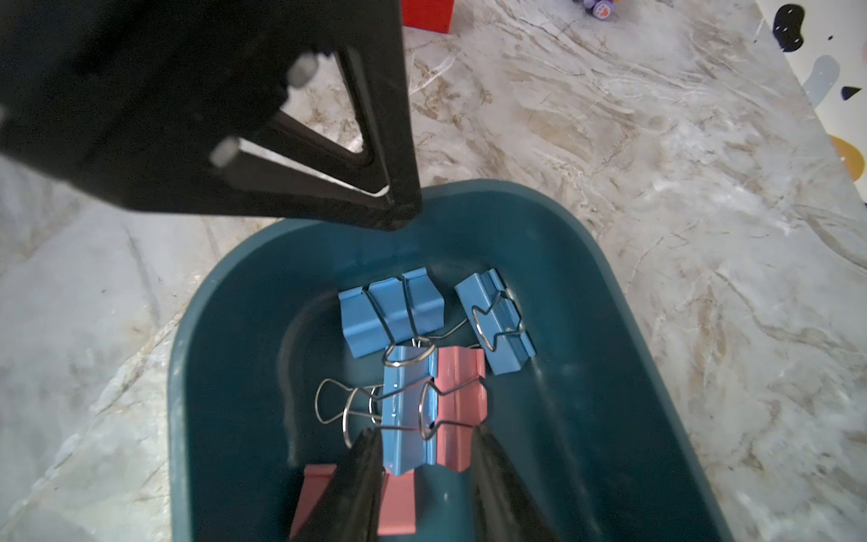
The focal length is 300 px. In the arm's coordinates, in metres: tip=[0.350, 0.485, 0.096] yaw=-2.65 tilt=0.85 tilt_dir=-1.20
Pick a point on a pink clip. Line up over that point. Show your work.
Pink clip: at (462, 407)
Going straight down, the gripper lands at: (414, 428)
Gap right in the image ≈ 0.023 m
Gap up in the image ≈ 0.008 m
Image right, in the arm's axes = (cos(yaw), sin(yaw)) = (cos(-2.65), sin(-2.65)) = (-0.882, -0.472)
Image up, in the arm's axes = (-sin(yaw), cos(yaw)) = (0.472, -0.882)
Move = gap right * image right + gap up * image up = 0.023 * (-0.882, -0.472) + 0.008 * (0.472, -0.882) = (-0.017, -0.018) m
Goal = tip + move = (0.350, 0.485) + (-0.017, -0.018) = (0.333, 0.467) m
Length of the move = sqrt((-0.017)^2 + (-0.018)^2) = 0.025 m
Lined up already (within 0.02 m)? 0.025 >= 0.02, so no
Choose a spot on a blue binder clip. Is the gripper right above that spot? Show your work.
Blue binder clip: at (492, 313)
Going straight down, the gripper lands at: (414, 428)
Gap right in the image ≈ 0.040 m
Gap up in the image ≈ 0.052 m
Image right, in the arm's axes = (cos(yaw), sin(yaw)) = (cos(-2.65), sin(-2.65)) = (-0.882, -0.472)
Image up, in the arm's axes = (-sin(yaw), cos(yaw)) = (0.472, -0.882)
Move = gap right * image right + gap up * image up = 0.040 * (-0.882, -0.472) + 0.052 * (0.472, -0.882) = (-0.011, -0.065) m
Goal = tip + move = (0.350, 0.485) + (-0.011, -0.065) = (0.339, 0.420) m
Length of the move = sqrt((-0.011)^2 + (-0.065)^2) = 0.066 m
Lined up (within 0.02 m)? 0.066 >= 0.02, so no
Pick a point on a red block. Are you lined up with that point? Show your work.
Red block: at (426, 19)
Going straight down, the gripper lands at: (414, 428)
Gap right in the image ≈ 0.003 m
Gap up in the image ≈ 0.271 m
Image right, in the arm's axes = (cos(yaw), sin(yaw)) = (cos(-2.65), sin(-2.65)) = (-0.882, -0.472)
Image up, in the arm's axes = (-sin(yaw), cos(yaw)) = (0.472, -0.882)
Move = gap right * image right + gap up * image up = 0.003 * (-0.882, -0.472) + 0.271 * (0.472, -0.882) = (0.125, -0.240) m
Goal = tip + move = (0.350, 0.485) + (0.125, -0.240) = (0.475, 0.245) m
Length of the move = sqrt(0.125^2 + (-0.240)^2) = 0.271 m
Lined up (within 0.02 m)? 0.271 >= 0.02, so no
